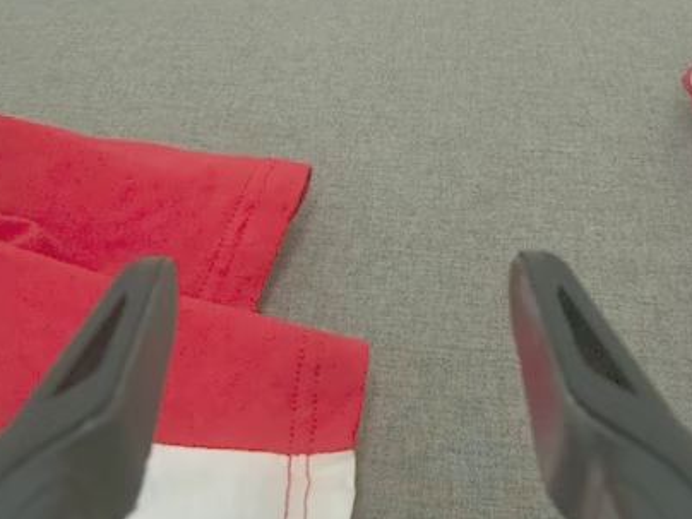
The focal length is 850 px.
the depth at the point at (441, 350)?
About 264mm from the camera.
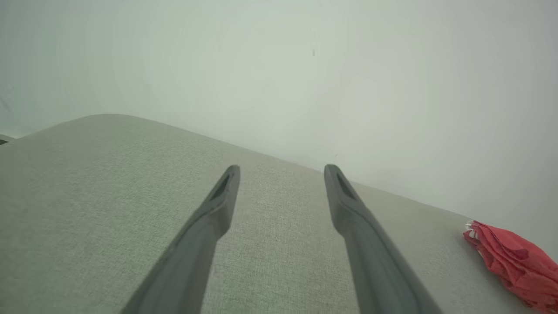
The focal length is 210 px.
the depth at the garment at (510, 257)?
About 335mm from the camera.
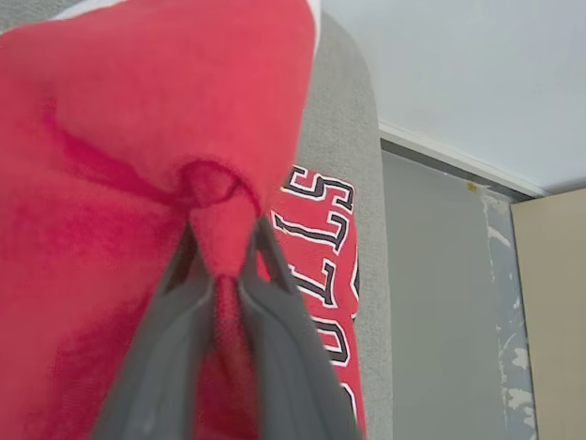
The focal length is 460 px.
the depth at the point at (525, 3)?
About 524mm from the camera.
